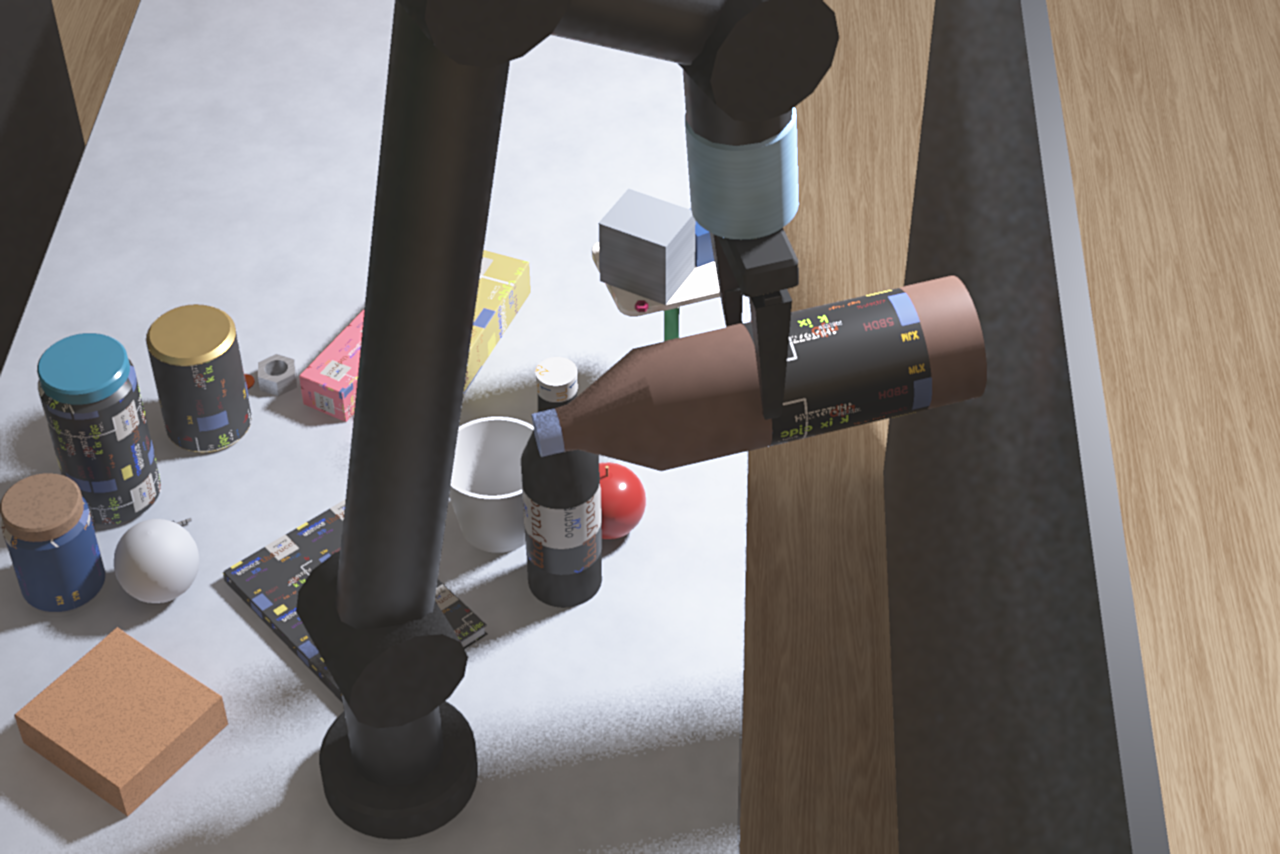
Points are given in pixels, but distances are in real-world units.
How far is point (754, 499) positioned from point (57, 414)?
4.650 feet

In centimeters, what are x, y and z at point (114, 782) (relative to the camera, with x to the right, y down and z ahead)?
(-37.8, 25.6, 155.6)

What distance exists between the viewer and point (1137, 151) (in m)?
3.506

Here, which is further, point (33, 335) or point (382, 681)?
point (33, 335)

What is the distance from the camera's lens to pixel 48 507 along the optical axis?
1.660m

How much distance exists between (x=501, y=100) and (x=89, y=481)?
2.266ft

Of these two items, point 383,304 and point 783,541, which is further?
point 783,541

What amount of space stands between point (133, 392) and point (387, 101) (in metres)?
0.593

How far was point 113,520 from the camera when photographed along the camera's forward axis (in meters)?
1.772

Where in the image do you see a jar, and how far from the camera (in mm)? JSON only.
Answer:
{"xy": [99, 425], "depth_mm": 1697}

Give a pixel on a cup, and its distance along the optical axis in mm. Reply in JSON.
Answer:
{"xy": [490, 475], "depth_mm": 1786}

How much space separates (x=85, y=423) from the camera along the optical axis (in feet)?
5.550

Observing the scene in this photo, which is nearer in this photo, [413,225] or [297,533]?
[413,225]

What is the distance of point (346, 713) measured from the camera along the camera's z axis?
151.9cm

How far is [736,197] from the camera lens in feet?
4.411

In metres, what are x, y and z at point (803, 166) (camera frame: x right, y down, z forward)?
(0.263, -0.420, 3.481)

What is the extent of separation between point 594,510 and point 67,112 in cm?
121.6

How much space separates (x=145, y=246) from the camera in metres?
2.032

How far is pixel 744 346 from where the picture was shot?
147.4 centimetres
